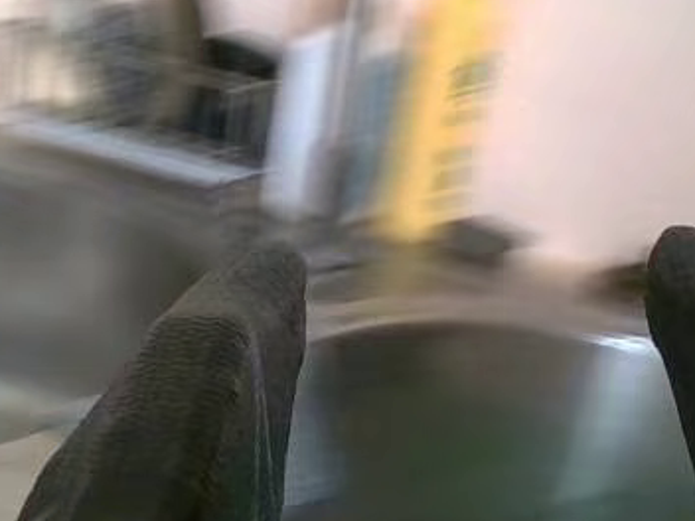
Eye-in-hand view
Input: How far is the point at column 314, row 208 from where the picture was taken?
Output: 0.501 meters
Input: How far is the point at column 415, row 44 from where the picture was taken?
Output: 0.485 meters
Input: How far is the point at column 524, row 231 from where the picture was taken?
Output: 0.522 meters
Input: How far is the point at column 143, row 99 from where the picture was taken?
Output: 0.532 meters
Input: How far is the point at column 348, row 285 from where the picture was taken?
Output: 0.444 meters
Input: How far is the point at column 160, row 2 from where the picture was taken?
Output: 0.501 meters
